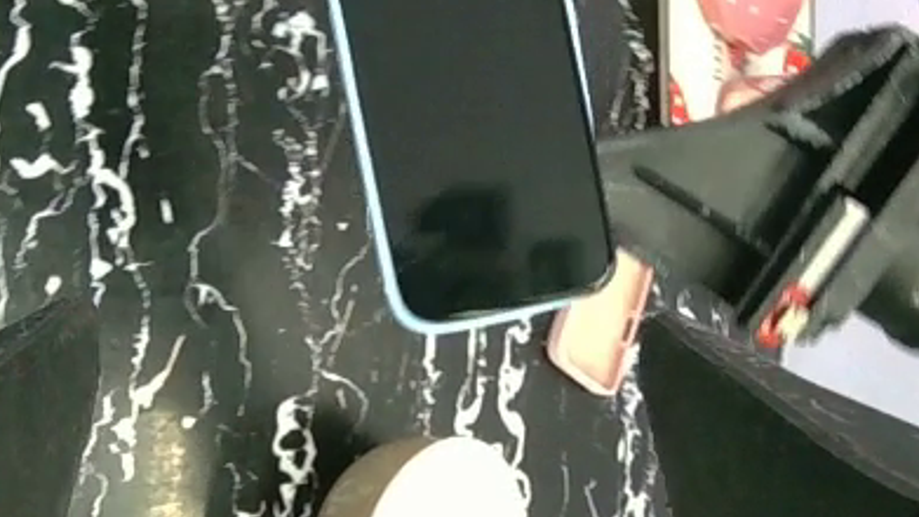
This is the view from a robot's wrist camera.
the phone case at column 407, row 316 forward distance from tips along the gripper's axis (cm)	8.3
